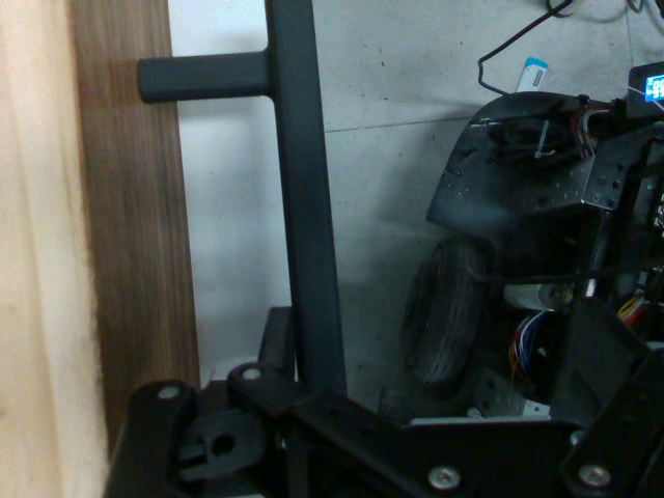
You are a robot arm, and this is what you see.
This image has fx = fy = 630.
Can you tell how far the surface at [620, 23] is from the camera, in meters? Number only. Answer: 0.800
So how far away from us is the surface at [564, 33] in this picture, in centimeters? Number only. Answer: 80.0
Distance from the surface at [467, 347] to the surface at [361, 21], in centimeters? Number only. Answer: 42.8
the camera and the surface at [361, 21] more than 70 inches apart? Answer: no
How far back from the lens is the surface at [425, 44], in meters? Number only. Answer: 0.792
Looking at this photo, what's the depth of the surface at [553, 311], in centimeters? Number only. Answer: 56.5
